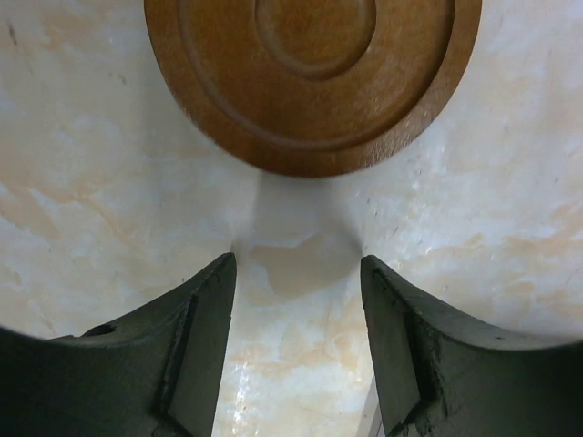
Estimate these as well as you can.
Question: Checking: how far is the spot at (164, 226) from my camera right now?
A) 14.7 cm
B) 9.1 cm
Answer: A)

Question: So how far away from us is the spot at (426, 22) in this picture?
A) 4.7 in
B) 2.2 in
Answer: A)

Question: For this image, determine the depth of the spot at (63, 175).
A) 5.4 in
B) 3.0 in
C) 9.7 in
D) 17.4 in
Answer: A)

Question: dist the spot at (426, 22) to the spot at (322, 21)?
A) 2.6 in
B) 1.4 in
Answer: B)

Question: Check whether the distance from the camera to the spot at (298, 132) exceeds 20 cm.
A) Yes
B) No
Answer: B)

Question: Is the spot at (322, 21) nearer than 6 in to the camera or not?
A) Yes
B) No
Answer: A)

